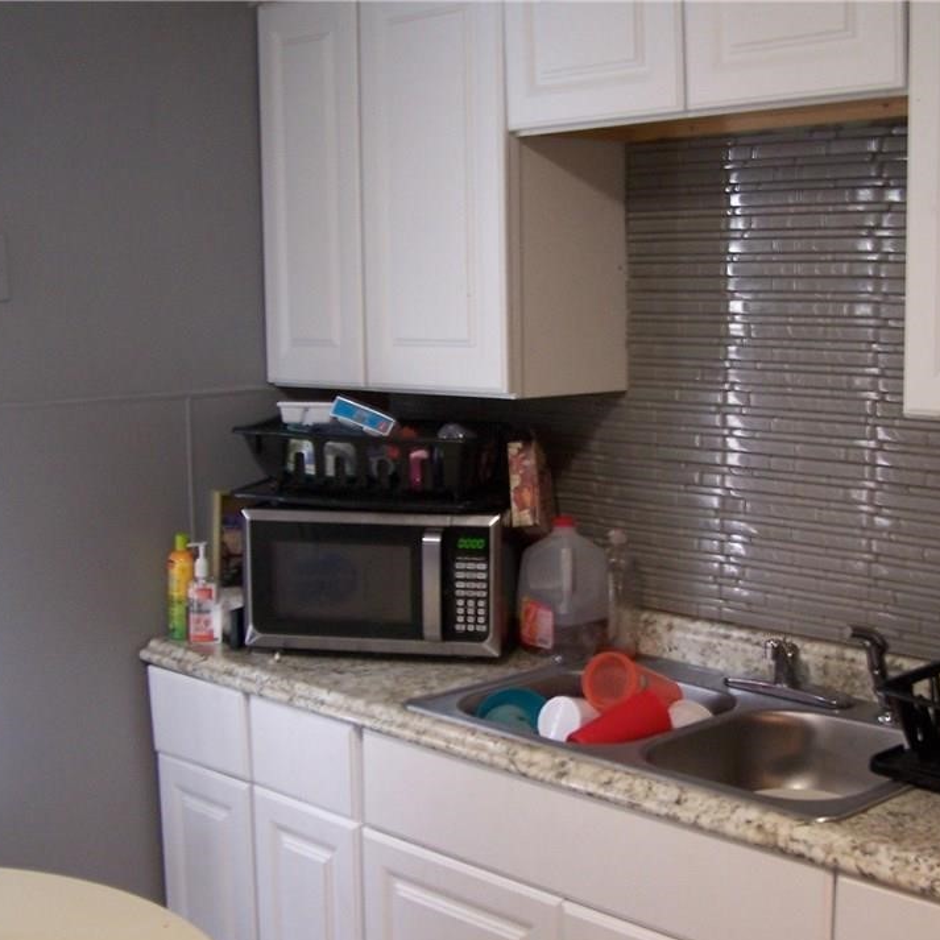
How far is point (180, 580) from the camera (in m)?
2.875
